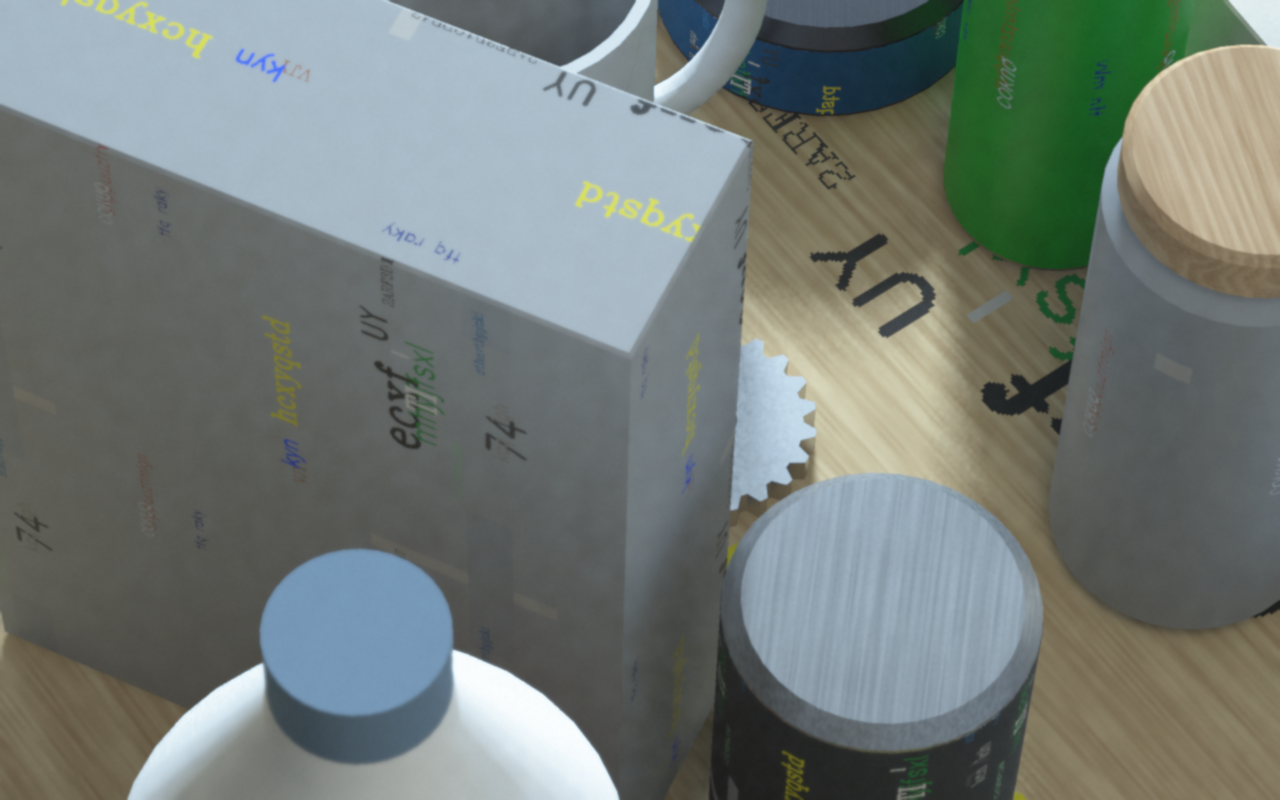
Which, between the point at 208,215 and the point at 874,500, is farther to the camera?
the point at 874,500

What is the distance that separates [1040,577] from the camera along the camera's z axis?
1.106m

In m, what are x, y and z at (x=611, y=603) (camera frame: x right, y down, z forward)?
(-0.006, 0.041, 0.955)

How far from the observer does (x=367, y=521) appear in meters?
0.973

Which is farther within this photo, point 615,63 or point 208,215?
point 615,63

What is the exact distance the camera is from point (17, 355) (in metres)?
0.983

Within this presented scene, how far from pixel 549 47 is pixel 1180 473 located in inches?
8.00

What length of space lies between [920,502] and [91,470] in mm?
179

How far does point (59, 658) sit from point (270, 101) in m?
0.225

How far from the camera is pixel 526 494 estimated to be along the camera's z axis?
3.068 feet

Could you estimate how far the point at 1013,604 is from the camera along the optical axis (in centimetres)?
96.0

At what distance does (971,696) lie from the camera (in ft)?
3.111

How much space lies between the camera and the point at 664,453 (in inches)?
36.83

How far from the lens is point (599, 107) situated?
0.909m

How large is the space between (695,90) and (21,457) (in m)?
0.212

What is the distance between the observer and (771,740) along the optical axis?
3.150ft

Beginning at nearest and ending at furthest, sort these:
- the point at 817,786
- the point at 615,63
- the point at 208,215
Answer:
the point at 208,215 → the point at 817,786 → the point at 615,63

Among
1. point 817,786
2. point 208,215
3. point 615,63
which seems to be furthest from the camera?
point 615,63

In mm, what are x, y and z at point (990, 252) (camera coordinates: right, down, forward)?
(86, -36, 1151)

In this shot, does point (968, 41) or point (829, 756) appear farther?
point (968, 41)

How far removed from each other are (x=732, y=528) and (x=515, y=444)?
0.197m

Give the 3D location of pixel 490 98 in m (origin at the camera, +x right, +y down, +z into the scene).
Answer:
(-0.029, -0.058, 0.910)

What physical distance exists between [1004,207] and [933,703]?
21.7 centimetres
